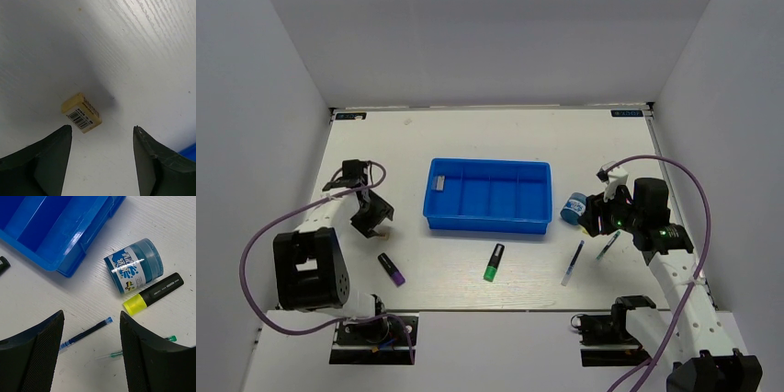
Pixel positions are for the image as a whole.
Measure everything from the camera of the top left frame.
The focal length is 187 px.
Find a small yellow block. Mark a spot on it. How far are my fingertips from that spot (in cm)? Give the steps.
Where the fingertips would meet: at (101, 129), depth ≈ 14.9 cm
Small yellow block: at (82, 112), depth ≈ 16.1 cm
Forward = object depth - fingertip depth = 16.1 - 14.9 = 1.2 cm
Right of the fingertips ≈ -1.7 cm
Down from the fingertips ≈ -1.4 cm
Distance = √(forward² + right² + down²) = √(1.2² + (-1.7)² + (-1.4)²) = 2.5 cm
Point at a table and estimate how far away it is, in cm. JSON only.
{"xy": [173, 50], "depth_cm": 15.3}
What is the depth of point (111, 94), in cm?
17.0
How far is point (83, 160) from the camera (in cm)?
21.6
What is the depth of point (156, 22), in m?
0.139
